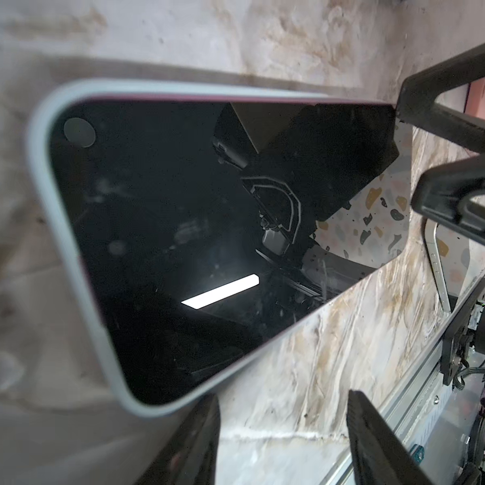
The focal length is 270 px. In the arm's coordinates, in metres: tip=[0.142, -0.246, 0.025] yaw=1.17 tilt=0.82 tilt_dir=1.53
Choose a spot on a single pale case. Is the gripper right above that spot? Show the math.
Single pale case: at (40, 180)
Spot straight below the gripper: (246, 387)
Error right in the picture ≈ -0.052 m
Error up in the picture ≈ 0.071 m
Picture right, in the arm's axes = (cos(yaw), sin(yaw)) = (cos(1.17), sin(1.17)) = (0.390, 0.921)
Picture up, in the arm's axes = (-sin(yaw), cos(yaw)) = (-0.921, 0.390)
Move = error right * picture right + error up * picture up = -0.052 * (0.390, 0.921) + 0.071 * (-0.921, 0.390) = (-0.086, -0.020) m
New position = tip + move = (0.142, -0.246) + (-0.086, -0.020) = (0.056, -0.266) m
Distance to move = sqrt((-0.086)^2 + (-0.020)^2) = 0.088 m
Lined up (within 0.02 m)? 0.088 >= 0.02, so no
